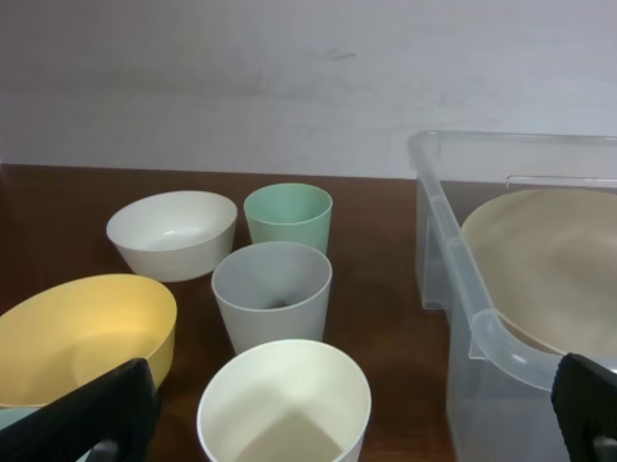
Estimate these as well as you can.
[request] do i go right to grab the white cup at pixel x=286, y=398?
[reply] no
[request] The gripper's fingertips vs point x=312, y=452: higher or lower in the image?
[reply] The gripper's fingertips are higher in the image.
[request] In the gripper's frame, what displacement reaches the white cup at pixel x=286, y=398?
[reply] Using the gripper's own axes, the move from the fingertips to the white cup at pixel x=286, y=398 is 4cm to the left, 11cm down and 10cm forward.
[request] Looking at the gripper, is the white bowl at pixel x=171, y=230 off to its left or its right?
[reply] From what I can see, left.
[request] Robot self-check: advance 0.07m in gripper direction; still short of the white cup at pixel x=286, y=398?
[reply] yes
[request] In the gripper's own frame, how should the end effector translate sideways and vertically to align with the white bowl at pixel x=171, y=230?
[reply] Move the gripper 21cm to the left and 12cm down.
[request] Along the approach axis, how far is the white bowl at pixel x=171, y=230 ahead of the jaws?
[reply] I'd say 33cm.
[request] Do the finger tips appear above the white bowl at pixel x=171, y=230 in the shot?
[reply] No.
